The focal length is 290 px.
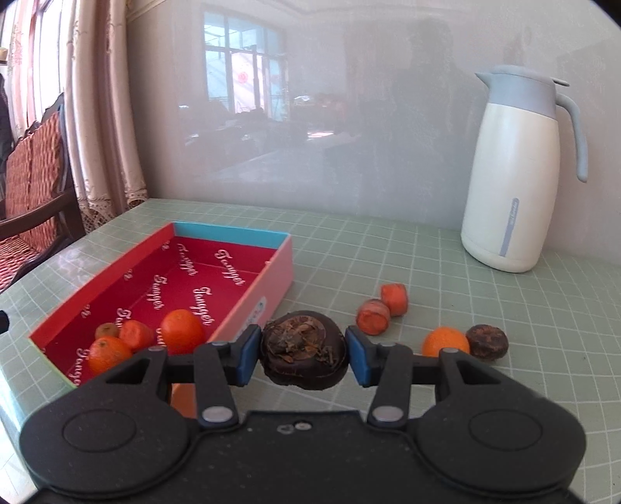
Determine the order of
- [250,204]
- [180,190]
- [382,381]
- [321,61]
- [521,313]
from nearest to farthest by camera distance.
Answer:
[382,381] < [521,313] < [321,61] < [250,204] < [180,190]

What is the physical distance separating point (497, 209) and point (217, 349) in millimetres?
347

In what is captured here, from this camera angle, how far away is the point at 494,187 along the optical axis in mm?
289

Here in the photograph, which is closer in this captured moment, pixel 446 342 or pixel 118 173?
pixel 446 342

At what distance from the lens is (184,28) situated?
44.0 cm

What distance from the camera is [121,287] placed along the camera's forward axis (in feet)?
0.897

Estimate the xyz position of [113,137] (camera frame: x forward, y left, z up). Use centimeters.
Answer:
(57.3, 49.2, 32.7)

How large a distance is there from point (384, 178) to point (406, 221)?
0.085 meters

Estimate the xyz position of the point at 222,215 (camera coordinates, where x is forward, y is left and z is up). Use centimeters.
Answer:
(50.5, 14.7, 8.7)

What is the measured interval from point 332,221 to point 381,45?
1.007 feet

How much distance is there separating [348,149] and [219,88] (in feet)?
0.972

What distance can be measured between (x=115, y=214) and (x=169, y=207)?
0.775ft

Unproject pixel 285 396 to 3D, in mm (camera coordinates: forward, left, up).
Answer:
(202, 14, -100)

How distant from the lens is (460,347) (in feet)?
0.623

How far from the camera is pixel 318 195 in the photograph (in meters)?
0.523

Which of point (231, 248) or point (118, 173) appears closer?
point (231, 248)

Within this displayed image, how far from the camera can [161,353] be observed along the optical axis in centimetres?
8.2

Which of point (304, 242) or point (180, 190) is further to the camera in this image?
point (180, 190)

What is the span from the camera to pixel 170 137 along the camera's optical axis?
594 mm

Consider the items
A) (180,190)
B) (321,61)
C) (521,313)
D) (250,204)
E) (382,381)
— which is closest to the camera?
(382,381)

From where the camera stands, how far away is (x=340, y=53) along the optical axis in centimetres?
37.9

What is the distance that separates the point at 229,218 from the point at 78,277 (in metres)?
0.280

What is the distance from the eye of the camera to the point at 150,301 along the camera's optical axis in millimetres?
297
